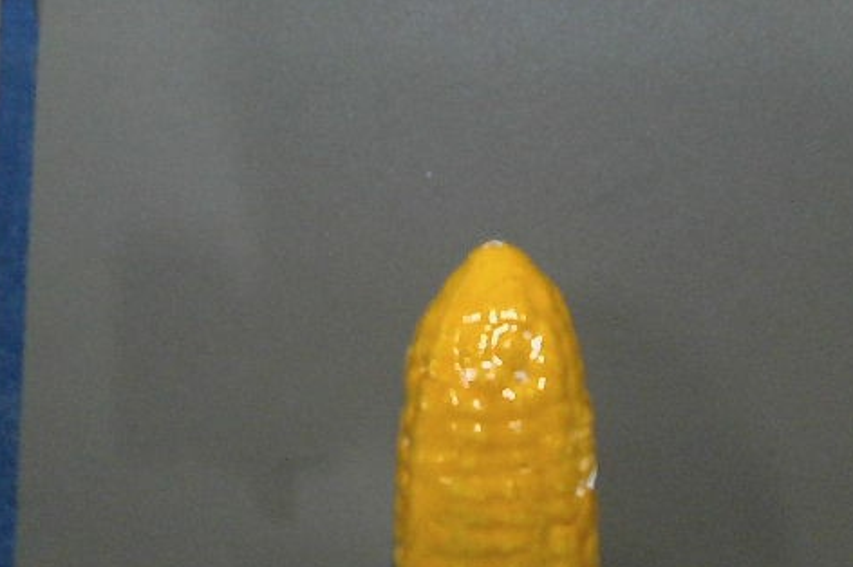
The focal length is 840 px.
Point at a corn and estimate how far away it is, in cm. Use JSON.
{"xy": [496, 459], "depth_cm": 14.0}
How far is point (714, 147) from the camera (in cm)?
18.2
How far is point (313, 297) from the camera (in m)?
0.19
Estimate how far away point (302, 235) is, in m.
0.19
